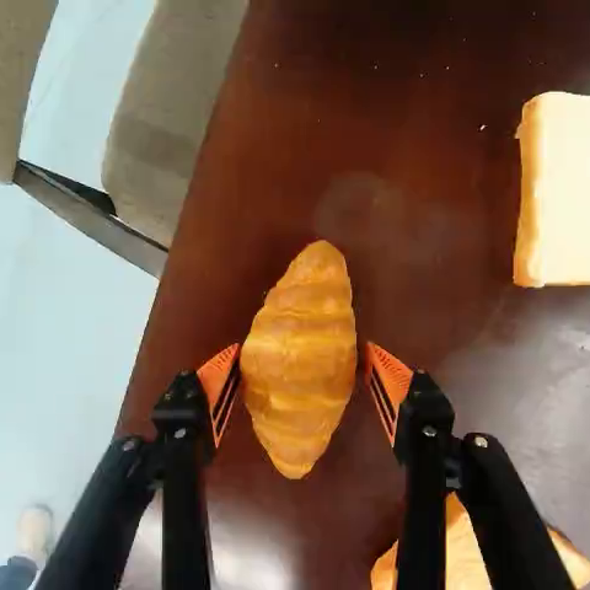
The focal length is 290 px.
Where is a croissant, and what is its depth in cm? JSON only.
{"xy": [298, 361], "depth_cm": 15.2}
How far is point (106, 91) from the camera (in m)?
0.864
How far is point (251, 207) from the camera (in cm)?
18.8
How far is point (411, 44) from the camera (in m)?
0.176
